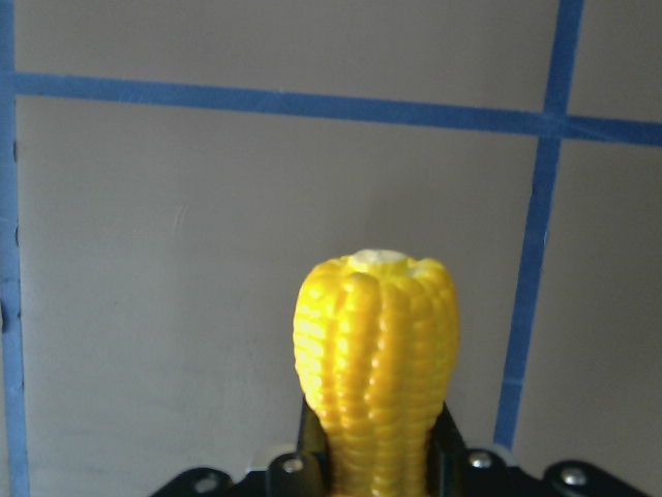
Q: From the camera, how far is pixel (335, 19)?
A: Somewhere near 195mm.
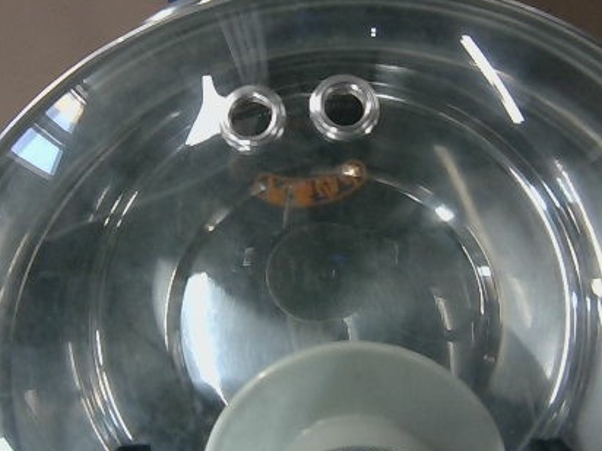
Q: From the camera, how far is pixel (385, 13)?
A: Somewhere near 172mm.
